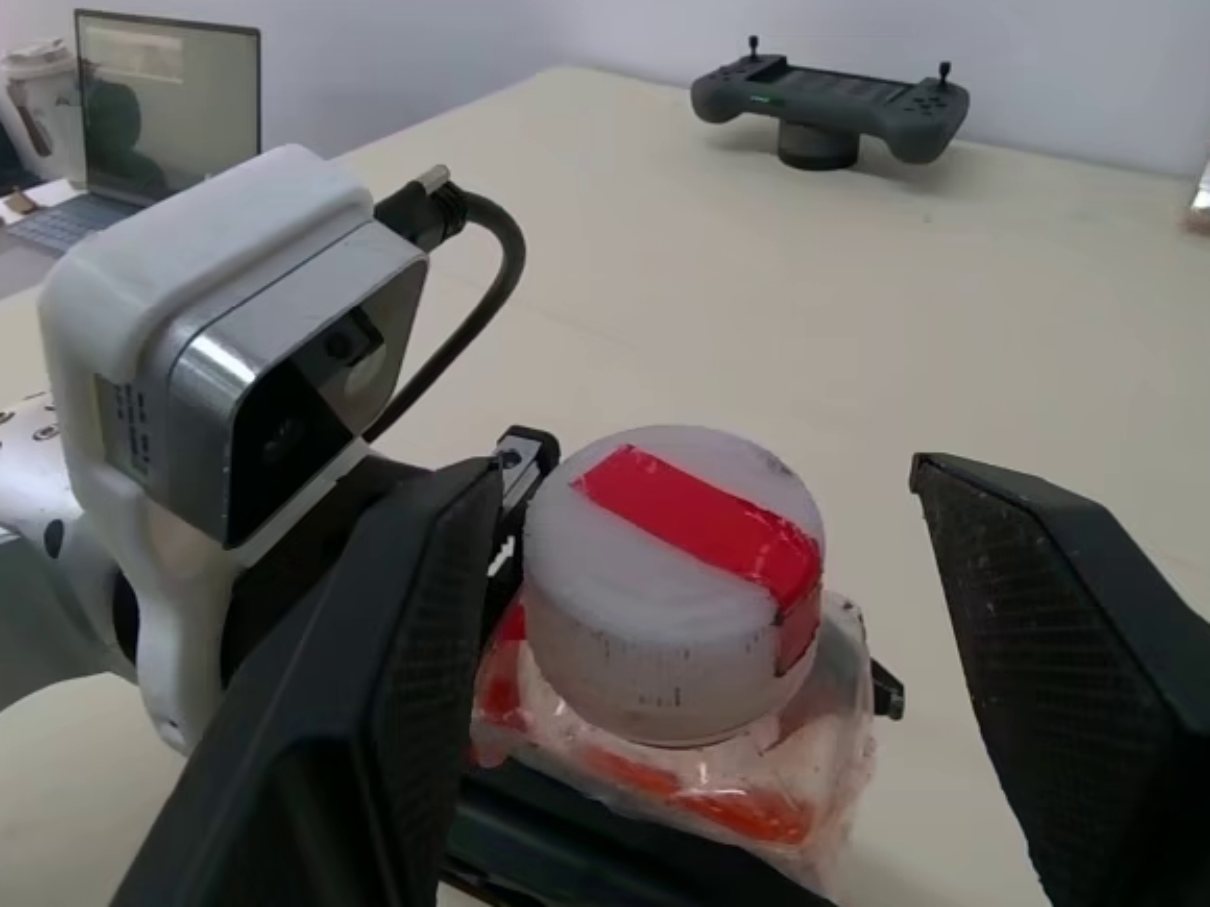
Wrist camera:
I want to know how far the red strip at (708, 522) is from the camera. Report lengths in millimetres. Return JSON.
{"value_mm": 104}
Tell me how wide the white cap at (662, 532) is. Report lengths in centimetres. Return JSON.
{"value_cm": 3.6}
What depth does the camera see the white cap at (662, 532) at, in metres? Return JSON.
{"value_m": 0.103}
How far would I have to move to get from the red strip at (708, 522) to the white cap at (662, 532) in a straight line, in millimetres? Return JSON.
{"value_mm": 6}
